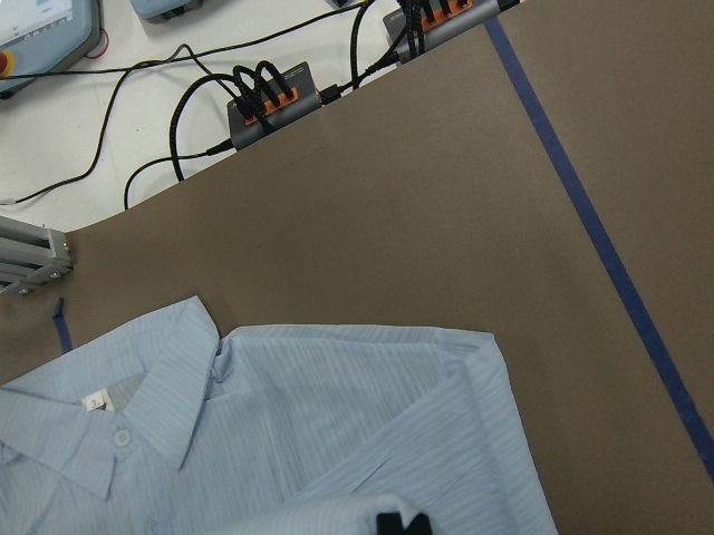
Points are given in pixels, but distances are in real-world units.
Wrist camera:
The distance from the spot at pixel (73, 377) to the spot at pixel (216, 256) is 15.3cm.
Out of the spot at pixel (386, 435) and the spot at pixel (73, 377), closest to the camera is the spot at pixel (386, 435).
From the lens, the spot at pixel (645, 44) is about 33.1cm away.
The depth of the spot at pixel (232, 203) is 40.0cm.
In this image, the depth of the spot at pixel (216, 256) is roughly 39.5cm.
